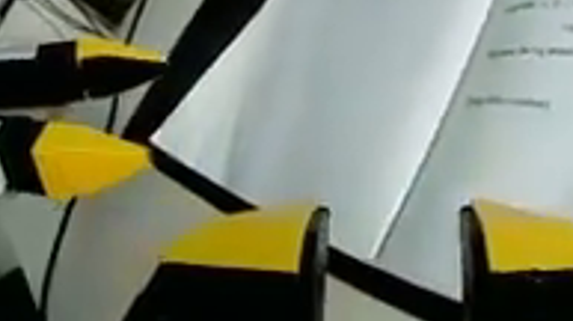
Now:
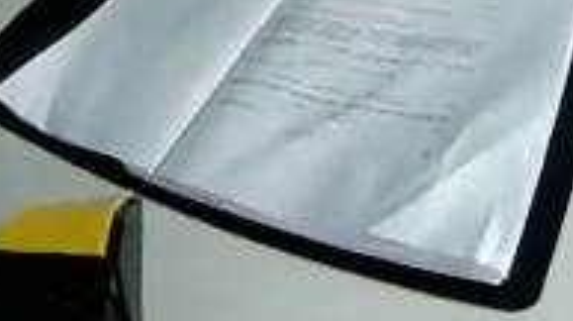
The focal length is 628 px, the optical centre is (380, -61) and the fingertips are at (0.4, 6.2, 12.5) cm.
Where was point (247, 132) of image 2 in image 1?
[544, 158]
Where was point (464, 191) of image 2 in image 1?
out of view
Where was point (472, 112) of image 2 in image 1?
out of view
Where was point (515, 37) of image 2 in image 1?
out of view
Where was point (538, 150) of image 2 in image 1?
out of view
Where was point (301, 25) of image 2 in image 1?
out of view
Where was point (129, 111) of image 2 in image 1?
[334, 143]
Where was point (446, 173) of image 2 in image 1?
out of view
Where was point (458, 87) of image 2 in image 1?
out of view
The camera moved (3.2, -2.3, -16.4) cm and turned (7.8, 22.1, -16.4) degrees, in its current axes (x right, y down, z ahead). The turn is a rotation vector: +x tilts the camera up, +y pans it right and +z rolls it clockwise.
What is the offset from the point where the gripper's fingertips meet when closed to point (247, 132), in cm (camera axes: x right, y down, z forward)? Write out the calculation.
In image 1: (544, 158)
Lens distortion: significant, but it mostly cancels in the depth
Corrected for the turn = (544, 158) rotated by (-7.8, -22.1, 16.4) degrees = (218, 262)
Disparity in y = 262 - 132 = 130 px
Pixels from centre = 262 - (-61) = 323 px
Depth = (focal length * move down - pixels from centre * move ahead) / disparity = (628 * (-2.3) - 323 * (-16.4)) / 130 = (-1444.4 - (-5297.2)) / 130 = 3852.8 / 130 = 29.6 cm
Right of the camera ≈ -6.6 cm
Down from the camera ≈ 9.6 cm
From the fingertips = (right, down, depth) - fingertips = (-6.6, 9.6, 29.6) - (0.4, 6.2, 12.5) = (-7.0, 3.4, 17.1) cm
If I closed now, would that point be between the fingertips? no
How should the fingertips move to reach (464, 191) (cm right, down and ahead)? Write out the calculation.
In image 1: out of view, so can't triangulate
Estimated depth ≈ 23.7 cm
Right of the camera ≈ 3.4 cm
Down from the camera ≈ 10.2 cm
From the fingertips = (right, down, depth) - fingertips = (3.4, 10.2, 23.7) - (0.4, 6.2, 12.5) = (3.0, 4.0, 11.2) cm
If I closed now, would that point be between the fingertips? no
